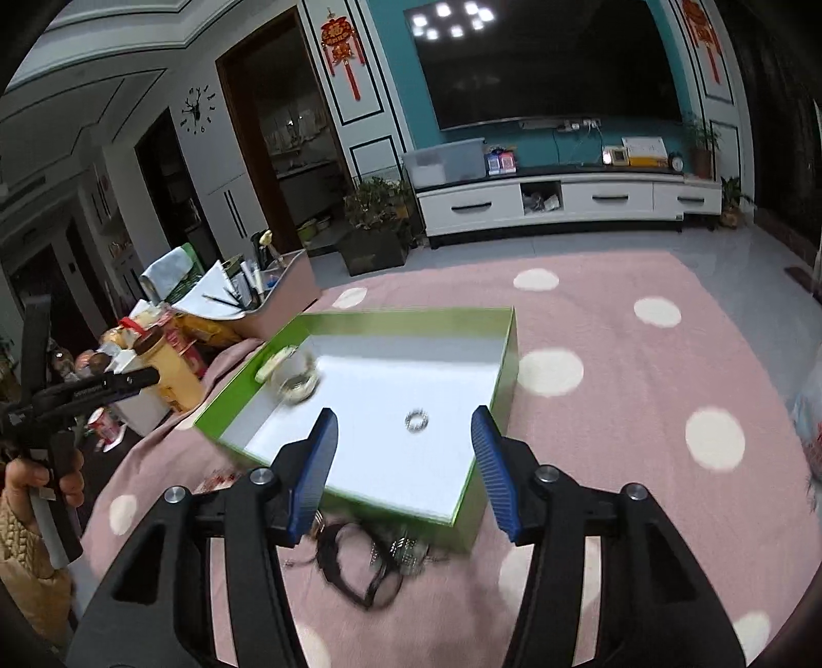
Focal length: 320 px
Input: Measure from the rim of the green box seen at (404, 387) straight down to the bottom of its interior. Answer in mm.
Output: ~72 millimeters.
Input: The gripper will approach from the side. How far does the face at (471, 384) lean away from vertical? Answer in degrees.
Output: ~87°.
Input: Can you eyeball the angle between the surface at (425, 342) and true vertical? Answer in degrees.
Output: ~1°.
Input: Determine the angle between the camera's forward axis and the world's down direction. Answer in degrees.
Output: ~57°.
